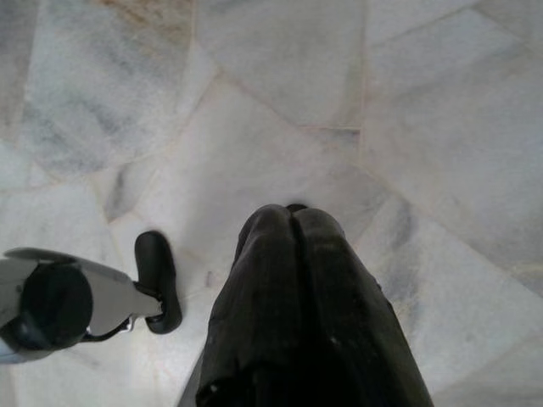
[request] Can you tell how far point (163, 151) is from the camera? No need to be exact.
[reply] about 0.65 m
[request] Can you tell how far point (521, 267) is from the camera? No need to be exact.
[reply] about 0.59 m
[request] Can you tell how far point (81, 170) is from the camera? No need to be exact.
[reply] about 0.67 m
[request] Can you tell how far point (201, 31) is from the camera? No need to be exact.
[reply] about 0.63 m
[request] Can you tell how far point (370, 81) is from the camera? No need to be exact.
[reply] about 0.61 m
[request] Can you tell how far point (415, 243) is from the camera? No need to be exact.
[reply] about 0.61 m
